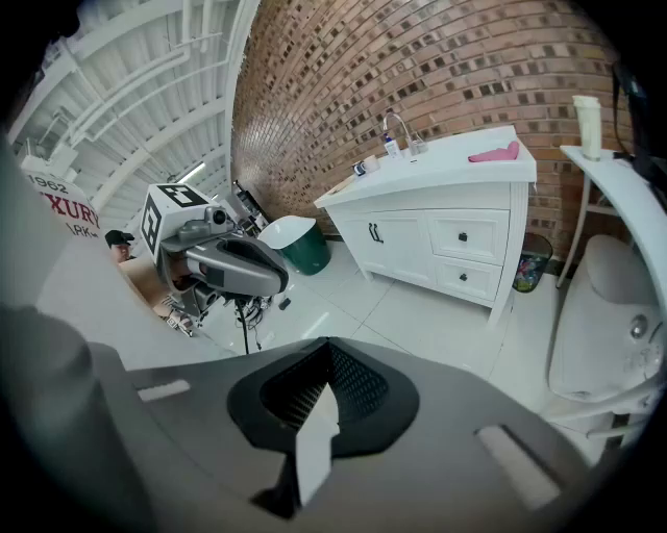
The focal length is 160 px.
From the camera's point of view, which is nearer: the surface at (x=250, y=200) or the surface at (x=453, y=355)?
surface at (x=453, y=355)

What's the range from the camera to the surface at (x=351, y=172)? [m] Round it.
1.39

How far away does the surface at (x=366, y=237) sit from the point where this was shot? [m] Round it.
0.95

